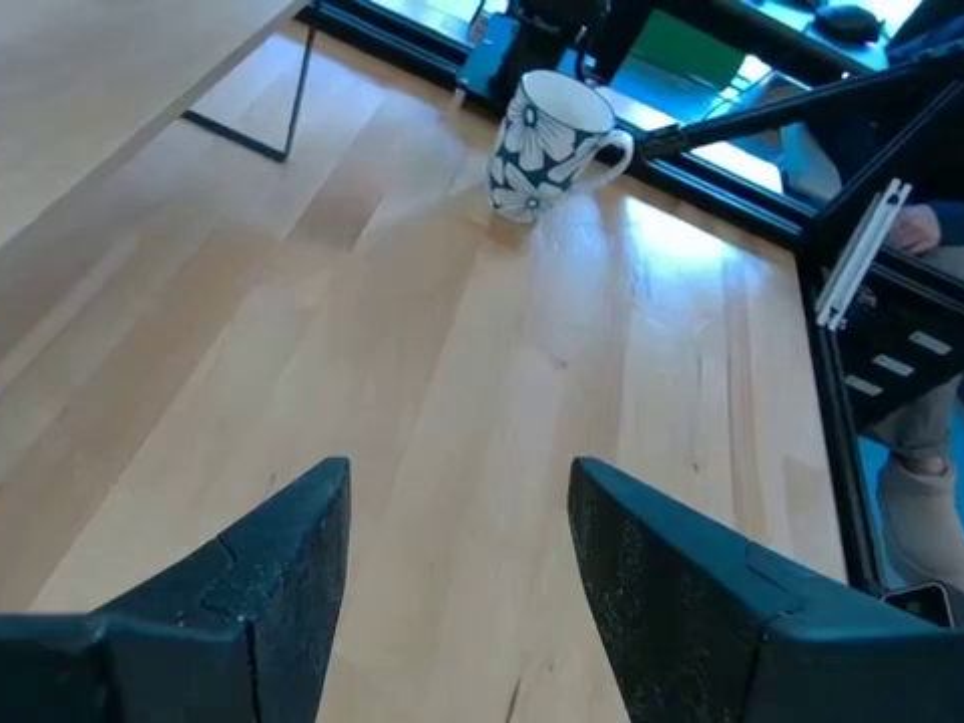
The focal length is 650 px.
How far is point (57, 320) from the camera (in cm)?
39.6
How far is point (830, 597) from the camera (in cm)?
6.2
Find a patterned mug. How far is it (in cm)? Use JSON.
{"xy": [559, 121], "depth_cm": 51.0}
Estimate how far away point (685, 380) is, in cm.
54.0
